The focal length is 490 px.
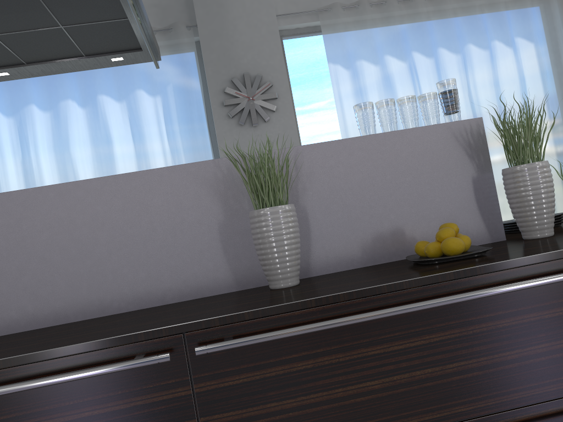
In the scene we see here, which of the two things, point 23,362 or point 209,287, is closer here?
point 23,362

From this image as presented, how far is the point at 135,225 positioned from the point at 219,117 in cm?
308

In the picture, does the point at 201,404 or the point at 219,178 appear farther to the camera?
the point at 219,178

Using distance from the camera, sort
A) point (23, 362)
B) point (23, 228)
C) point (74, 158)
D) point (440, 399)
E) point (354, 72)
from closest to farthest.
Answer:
1. point (23, 362)
2. point (440, 399)
3. point (23, 228)
4. point (74, 158)
5. point (354, 72)

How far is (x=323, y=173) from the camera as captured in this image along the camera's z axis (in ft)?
5.48

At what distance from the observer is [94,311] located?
156 centimetres

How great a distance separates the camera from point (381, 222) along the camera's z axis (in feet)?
5.51

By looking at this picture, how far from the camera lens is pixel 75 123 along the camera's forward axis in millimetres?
4472

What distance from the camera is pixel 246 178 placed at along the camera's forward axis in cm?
164

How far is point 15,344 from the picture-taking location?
128 cm

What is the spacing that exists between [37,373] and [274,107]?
147 inches

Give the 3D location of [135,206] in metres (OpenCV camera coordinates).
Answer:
(-0.48, -0.01, 1.59)

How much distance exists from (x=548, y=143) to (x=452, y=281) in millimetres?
4455

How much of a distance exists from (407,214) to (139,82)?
3589mm

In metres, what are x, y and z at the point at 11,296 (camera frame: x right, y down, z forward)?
(-0.85, 0.27, 1.54)

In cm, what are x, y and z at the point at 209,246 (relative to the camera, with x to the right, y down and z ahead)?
(-24, 12, 161)

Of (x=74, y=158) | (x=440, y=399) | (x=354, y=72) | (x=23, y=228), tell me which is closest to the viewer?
(x=440, y=399)

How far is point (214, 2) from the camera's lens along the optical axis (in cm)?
458

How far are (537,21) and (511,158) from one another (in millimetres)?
4269

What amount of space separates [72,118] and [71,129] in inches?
4.0

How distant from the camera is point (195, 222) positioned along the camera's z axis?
5.29ft

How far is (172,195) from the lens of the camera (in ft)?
5.28
